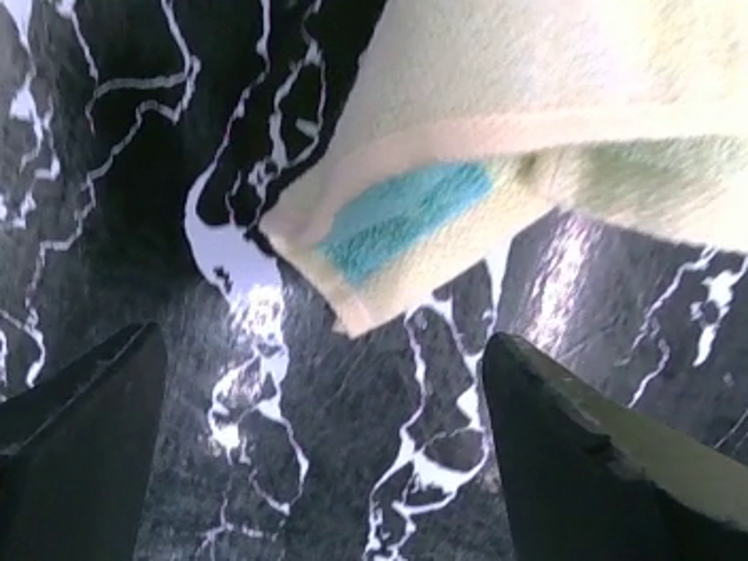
fingertip plane to the towel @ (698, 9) (cm): 3.7
the towel left/right of gripper: right
